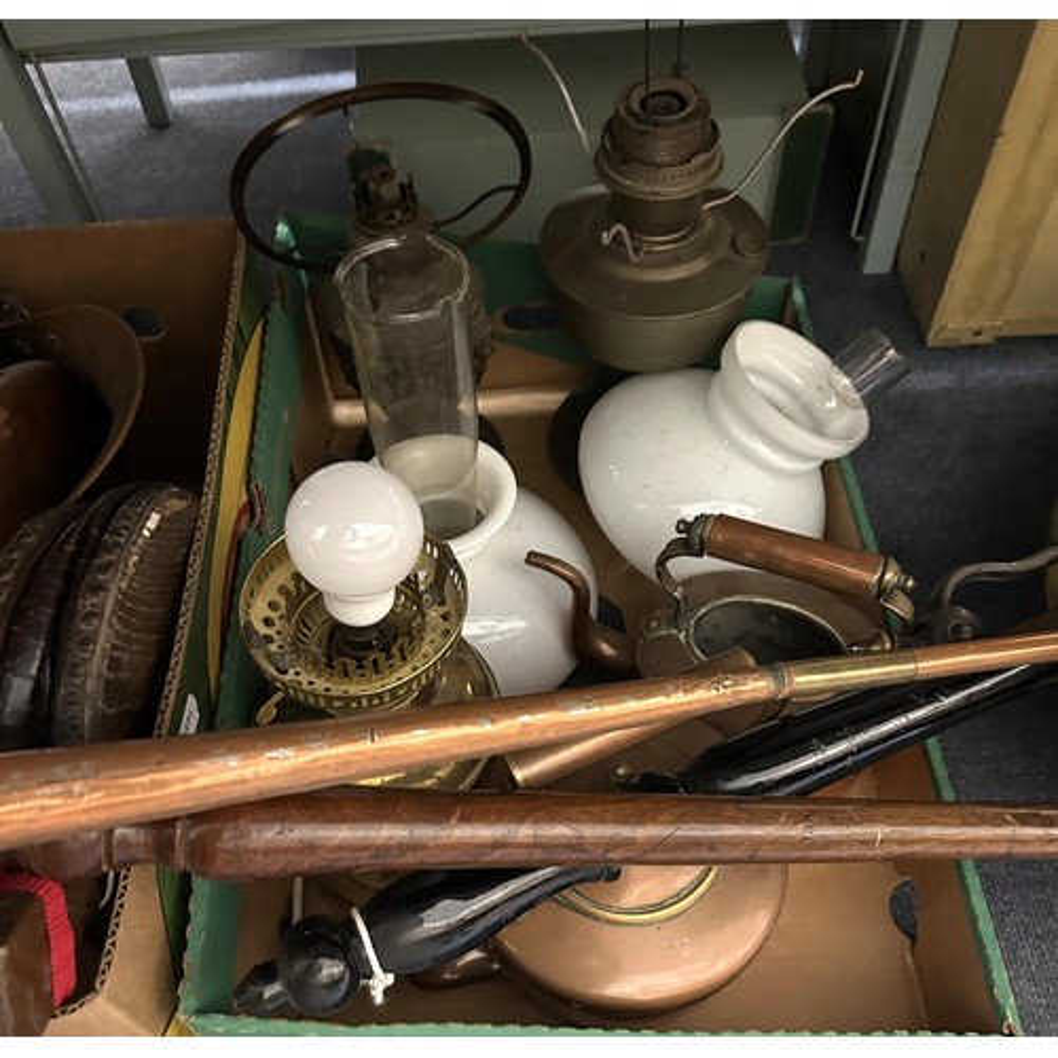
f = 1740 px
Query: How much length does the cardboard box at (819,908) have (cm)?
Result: 51.9 centimeters
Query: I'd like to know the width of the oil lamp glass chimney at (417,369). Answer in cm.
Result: 6.6 centimeters
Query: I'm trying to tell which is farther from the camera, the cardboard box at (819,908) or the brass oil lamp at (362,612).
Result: the cardboard box
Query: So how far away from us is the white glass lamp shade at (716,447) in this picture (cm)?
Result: 100.0 centimeters
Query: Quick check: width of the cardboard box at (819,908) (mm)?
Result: 363 millimeters
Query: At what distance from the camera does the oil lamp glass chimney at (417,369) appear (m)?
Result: 0.997 meters
